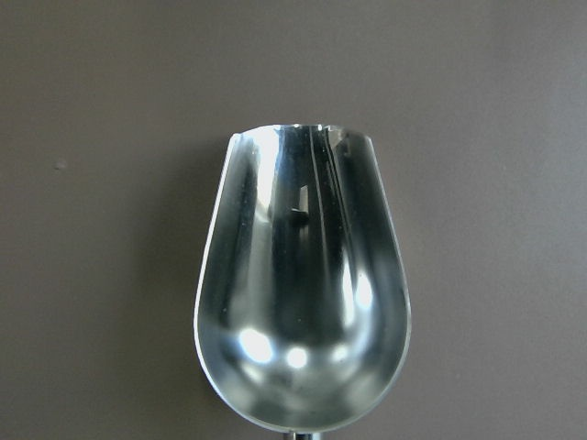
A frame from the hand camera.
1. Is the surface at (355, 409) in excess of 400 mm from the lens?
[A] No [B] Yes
A
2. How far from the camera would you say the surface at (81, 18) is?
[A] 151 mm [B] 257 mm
B
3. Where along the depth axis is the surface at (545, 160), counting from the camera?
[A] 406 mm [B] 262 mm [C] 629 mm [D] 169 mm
B
